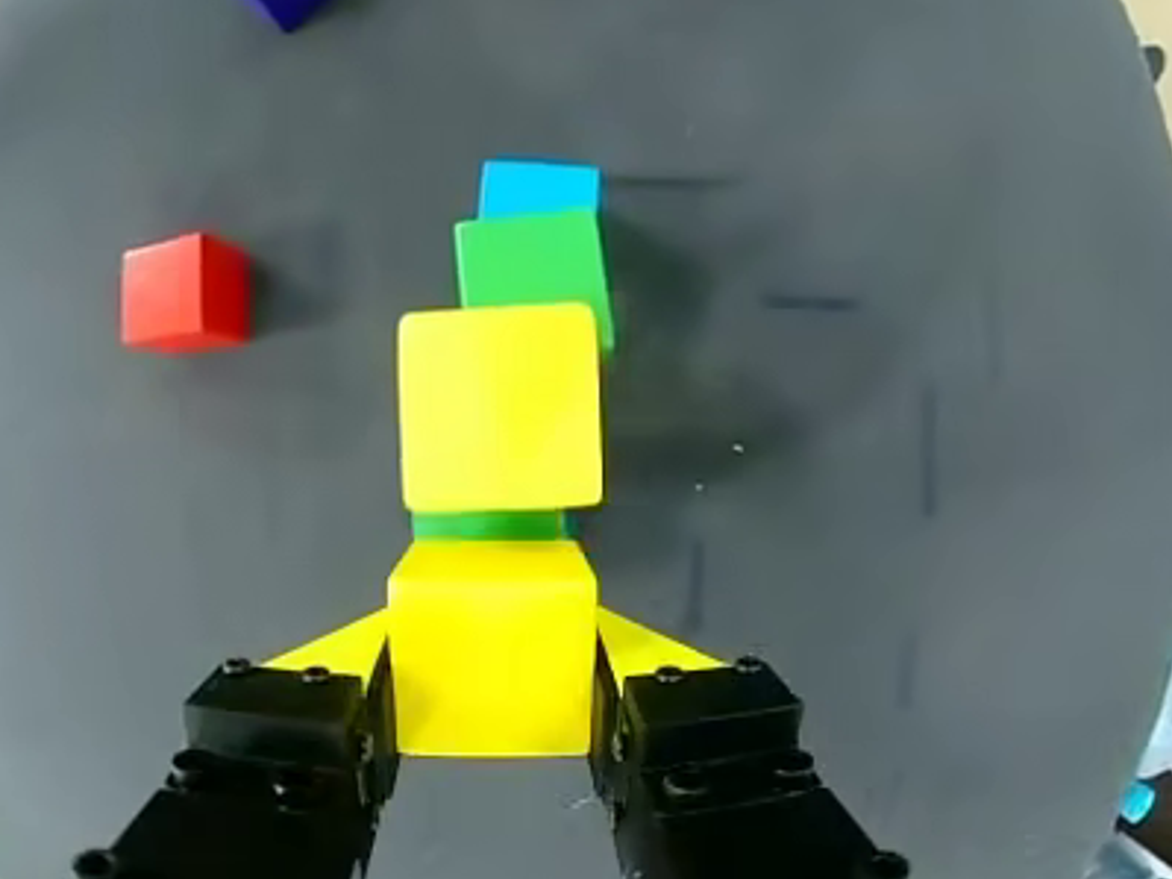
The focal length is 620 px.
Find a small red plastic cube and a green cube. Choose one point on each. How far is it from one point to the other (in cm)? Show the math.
Small red plastic cube: pixel (186, 286), depth ≈ 15.7 cm
Green cube: pixel (512, 257), depth ≈ 12.1 cm
Difference in the image plane ≈ 9.3 cm
Depth difference = 15.7 - 12.1 = 3.6 cm
Straight-line distance = √(difference in the image plane² + depth difference²) = √(9.3² + 3.6²) = 10.0 cm
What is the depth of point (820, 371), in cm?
17.4
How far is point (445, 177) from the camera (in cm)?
18.4
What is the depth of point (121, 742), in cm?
18.5
